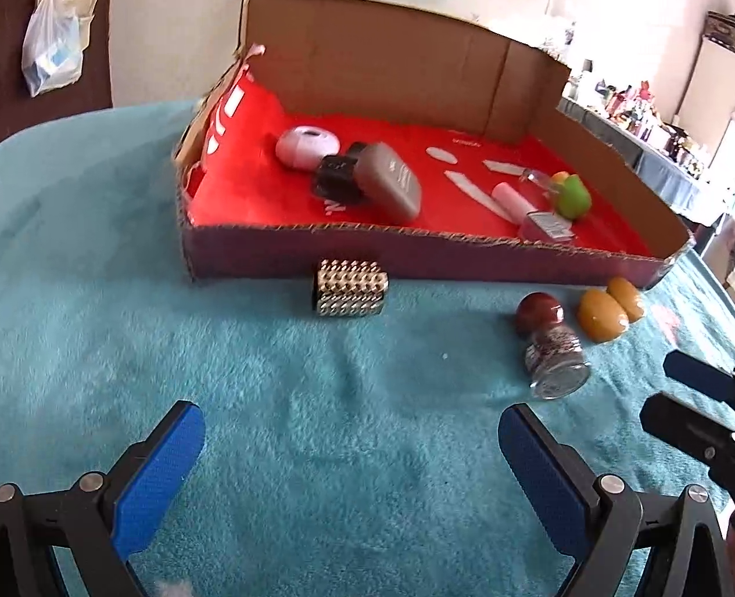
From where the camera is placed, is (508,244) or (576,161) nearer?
(508,244)

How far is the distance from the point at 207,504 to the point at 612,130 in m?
1.545

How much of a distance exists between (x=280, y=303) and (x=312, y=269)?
23 millimetres

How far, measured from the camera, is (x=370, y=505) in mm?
110

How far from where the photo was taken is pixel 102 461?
0.312 feet

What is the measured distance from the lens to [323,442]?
12.4 cm

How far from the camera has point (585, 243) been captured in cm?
27.7

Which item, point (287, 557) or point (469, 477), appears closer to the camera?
point (287, 557)

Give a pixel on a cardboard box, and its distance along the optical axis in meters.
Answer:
(410, 256), 0.171 meters

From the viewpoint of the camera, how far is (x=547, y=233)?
0.225m

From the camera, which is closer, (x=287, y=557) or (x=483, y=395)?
(x=287, y=557)

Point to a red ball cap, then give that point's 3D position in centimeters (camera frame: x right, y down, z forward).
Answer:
[538,313], at (8.9, 0.7, 17.1)

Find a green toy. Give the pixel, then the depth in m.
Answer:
(573,197), 0.284 m

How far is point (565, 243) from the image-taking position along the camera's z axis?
228 millimetres

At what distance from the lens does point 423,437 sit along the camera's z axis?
133 mm

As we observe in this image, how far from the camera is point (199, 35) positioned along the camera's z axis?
0.949 metres

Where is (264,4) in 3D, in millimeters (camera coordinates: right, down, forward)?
(-95, -286, 249)

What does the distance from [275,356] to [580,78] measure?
6.106 ft

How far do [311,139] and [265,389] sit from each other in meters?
0.185

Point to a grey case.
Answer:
[388, 182]

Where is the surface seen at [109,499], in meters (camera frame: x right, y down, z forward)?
(-0.055, 0.043, 0.053)
